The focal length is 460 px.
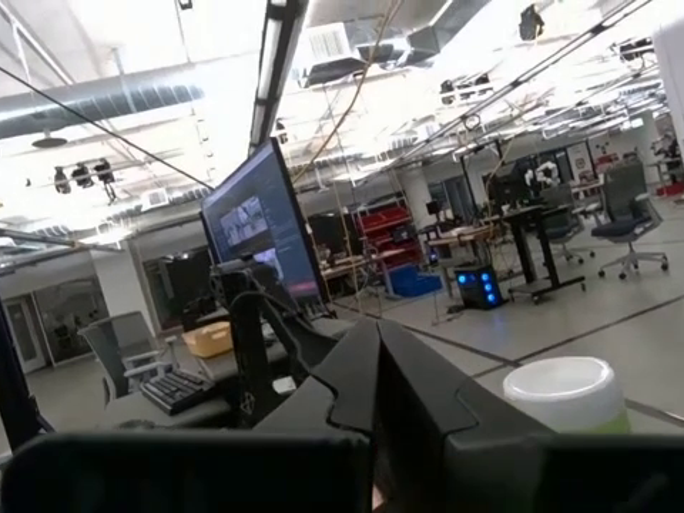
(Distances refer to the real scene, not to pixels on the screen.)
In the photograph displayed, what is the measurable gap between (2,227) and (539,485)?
591.2cm

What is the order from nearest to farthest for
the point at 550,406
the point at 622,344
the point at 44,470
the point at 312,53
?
the point at 44,470
the point at 550,406
the point at 622,344
the point at 312,53

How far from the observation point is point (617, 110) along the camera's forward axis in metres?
5.87

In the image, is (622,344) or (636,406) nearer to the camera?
(636,406)

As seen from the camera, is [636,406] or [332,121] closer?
[636,406]

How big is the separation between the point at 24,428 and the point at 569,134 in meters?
6.35

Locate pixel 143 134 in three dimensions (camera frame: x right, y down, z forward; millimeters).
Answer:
(-2086, -1277, 4783)

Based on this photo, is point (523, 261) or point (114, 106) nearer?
point (114, 106)

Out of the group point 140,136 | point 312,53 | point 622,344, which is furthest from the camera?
point 140,136

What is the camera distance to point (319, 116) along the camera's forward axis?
5.30m

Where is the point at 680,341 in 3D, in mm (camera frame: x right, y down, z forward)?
(2312, 580, 3166)

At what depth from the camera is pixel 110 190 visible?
15.908 feet

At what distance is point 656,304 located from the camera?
3.88m

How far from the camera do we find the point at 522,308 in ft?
15.64

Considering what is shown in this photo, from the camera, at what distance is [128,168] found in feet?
16.30

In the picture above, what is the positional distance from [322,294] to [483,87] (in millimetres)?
5258

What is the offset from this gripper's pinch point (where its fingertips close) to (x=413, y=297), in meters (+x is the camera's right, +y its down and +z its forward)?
(0.922, 0.509, 5.910)

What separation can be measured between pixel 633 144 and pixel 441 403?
22.992ft

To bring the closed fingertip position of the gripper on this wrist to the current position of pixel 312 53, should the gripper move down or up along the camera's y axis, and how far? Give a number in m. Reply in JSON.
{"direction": "up", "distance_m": 1.757}

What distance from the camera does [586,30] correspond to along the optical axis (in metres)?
5.01

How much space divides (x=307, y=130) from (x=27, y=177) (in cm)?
303.1

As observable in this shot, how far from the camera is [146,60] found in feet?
12.30

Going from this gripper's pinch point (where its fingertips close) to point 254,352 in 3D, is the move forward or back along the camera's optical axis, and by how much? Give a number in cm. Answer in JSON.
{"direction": "forward", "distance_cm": 66.2}

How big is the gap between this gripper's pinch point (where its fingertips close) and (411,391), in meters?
0.04

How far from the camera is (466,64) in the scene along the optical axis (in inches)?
213.33

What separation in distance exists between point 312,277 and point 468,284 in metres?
4.41

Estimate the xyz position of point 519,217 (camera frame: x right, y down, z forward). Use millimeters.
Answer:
(1994, -441, 5225)
